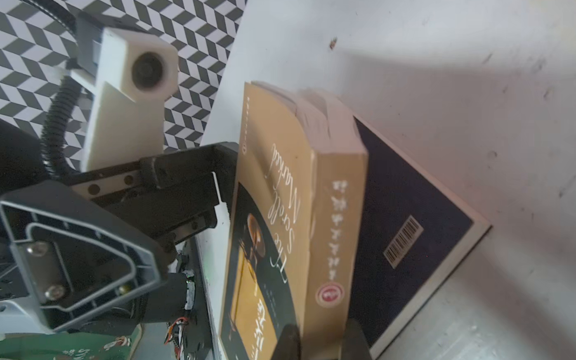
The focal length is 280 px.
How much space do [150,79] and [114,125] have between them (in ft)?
0.125

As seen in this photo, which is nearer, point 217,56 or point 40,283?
point 40,283

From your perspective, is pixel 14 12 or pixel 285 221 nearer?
pixel 285 221

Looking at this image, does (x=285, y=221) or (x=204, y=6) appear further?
(x=204, y=6)

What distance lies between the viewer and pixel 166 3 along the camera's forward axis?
1.561 feet

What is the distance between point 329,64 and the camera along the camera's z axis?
237mm

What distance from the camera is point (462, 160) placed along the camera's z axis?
0.131 meters

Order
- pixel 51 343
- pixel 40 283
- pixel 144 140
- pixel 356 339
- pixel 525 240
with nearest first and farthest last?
1. pixel 356 339
2. pixel 525 240
3. pixel 40 283
4. pixel 144 140
5. pixel 51 343

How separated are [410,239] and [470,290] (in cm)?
3.1

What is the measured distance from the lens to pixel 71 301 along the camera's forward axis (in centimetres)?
13.6

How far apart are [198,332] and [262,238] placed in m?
0.265

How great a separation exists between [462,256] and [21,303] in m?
0.373

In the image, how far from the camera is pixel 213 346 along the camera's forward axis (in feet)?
1.028

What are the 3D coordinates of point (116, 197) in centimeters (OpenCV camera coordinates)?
(-10.2, 1.0, 17.0)

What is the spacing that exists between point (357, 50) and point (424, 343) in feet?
0.606

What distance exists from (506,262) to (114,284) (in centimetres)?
16.7

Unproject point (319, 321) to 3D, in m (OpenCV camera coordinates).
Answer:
(0.010, 0.039, 0.082)

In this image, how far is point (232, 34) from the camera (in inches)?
20.85

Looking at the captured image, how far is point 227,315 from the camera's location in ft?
0.615

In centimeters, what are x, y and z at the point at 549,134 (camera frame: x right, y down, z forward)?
(10.3, -1.7, 10.5)

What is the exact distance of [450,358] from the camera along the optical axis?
0.120 meters

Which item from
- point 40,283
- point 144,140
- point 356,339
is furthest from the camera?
point 144,140

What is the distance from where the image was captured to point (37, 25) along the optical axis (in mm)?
437
